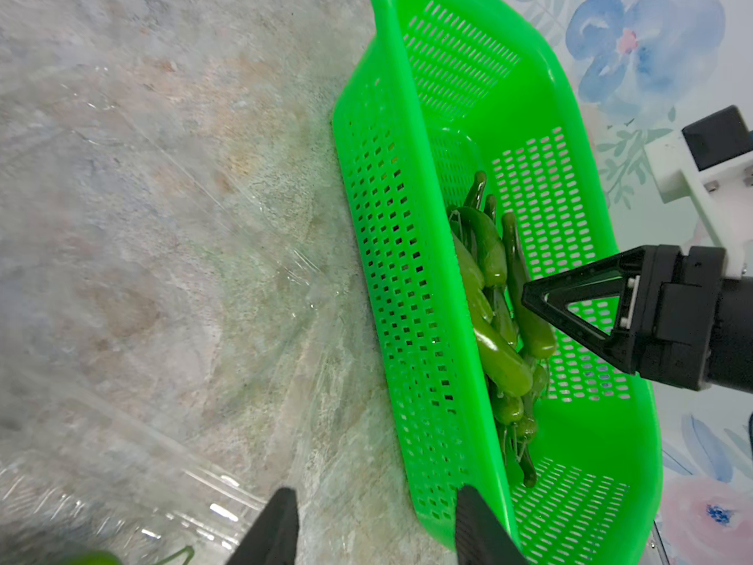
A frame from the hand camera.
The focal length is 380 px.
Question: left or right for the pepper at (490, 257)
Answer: right

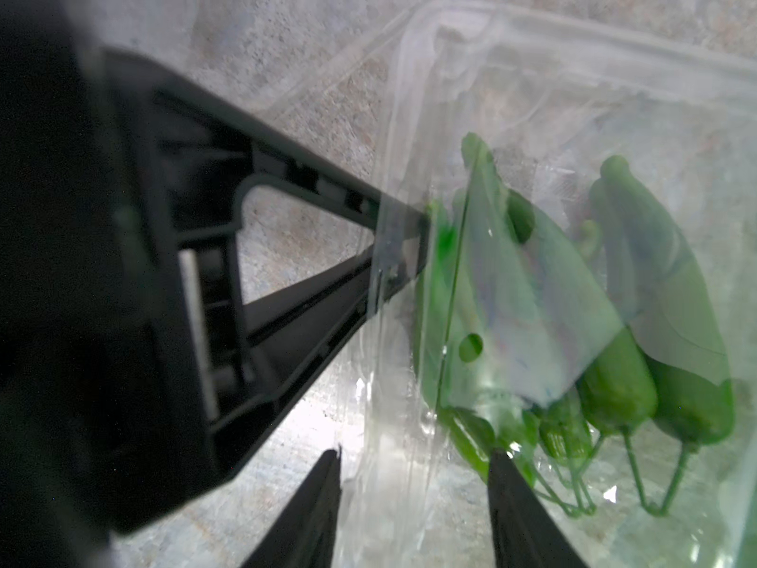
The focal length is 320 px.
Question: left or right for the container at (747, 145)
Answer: right

